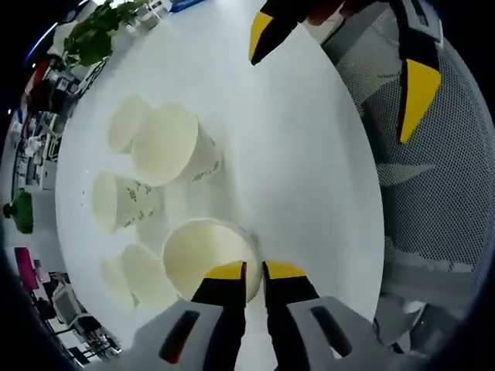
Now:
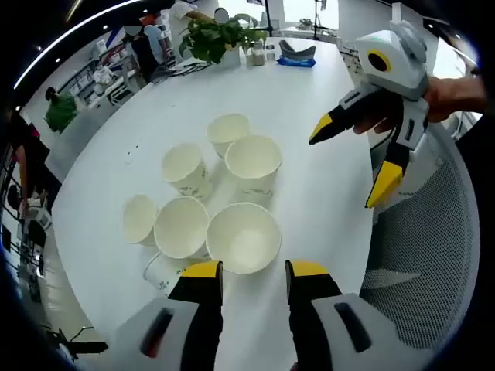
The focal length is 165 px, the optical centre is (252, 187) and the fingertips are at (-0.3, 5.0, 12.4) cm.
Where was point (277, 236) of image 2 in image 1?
[243, 239]
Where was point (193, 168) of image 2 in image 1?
[116, 204]
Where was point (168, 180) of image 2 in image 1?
[107, 229]
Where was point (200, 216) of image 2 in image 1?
[152, 263]
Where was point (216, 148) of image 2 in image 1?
[126, 155]
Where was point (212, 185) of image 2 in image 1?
[156, 192]
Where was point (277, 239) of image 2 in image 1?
[245, 241]
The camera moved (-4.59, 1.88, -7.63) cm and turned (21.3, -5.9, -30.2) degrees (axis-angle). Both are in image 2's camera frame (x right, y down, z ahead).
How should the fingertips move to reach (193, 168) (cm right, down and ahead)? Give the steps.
In image 1: (116, 204)
Lens distortion: too large to triangulate
Depth by eye ≈ 21.2 cm
Right of the camera ≈ -7.9 cm
Down from the camera ≈ -2.5 cm
Offset = (right, down, depth) - fingertips = (-7.9, -2.5, 21.2) - (-0.3, 5.0, 12.4) = (-7.6, -7.5, 8.8) cm
If I closed now, would that point be between the fingertips? no
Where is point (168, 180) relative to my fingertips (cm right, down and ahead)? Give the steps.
In image 1: (107, 229)
Lens distortion: too large to triangulate
Depth by eye ≈ 21.1 cm
Right of the camera ≈ -11.7 cm
Down from the camera ≈ -1.0 cm
Offset = (right, down, depth) - fingertips = (-11.7, -1.0, 21.1) - (-0.3, 5.0, 12.4) = (-11.4, -6.0, 8.7) cm
If I closed now, would that point be between the fingertips? no
